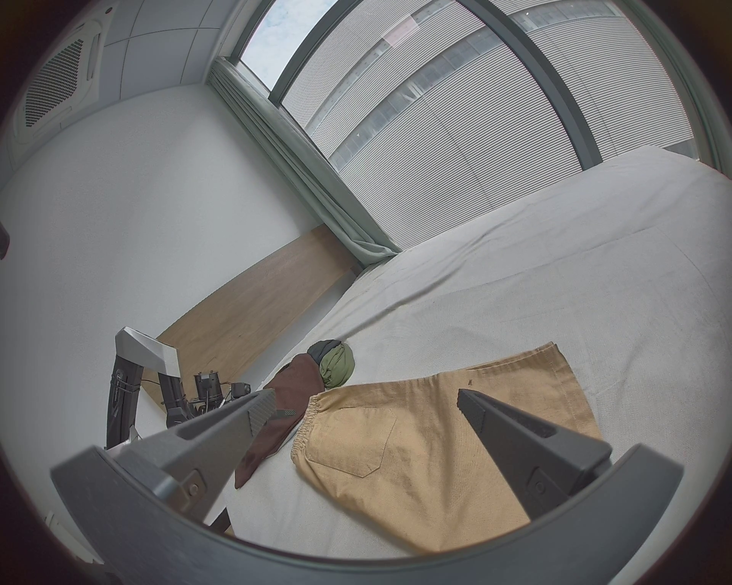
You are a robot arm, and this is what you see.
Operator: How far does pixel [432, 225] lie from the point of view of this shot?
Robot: Relative to the camera, pixel [432, 225] sits at a depth of 1152 millimeters.
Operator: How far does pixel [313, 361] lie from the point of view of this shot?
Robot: Relative to the camera, pixel [313, 361] sits at a depth of 590 millimeters.
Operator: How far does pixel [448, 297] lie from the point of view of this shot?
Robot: Relative to the camera, pixel [448, 297] sits at a depth of 504 millimeters.
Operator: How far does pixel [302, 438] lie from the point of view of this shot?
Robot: Relative to the camera, pixel [302, 438] sits at a depth of 322 millimeters.
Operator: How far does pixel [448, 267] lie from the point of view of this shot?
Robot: Relative to the camera, pixel [448, 267] sits at a depth of 647 millimeters.
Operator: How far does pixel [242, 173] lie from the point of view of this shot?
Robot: Relative to the camera, pixel [242, 173] sits at a depth of 1099 millimeters.
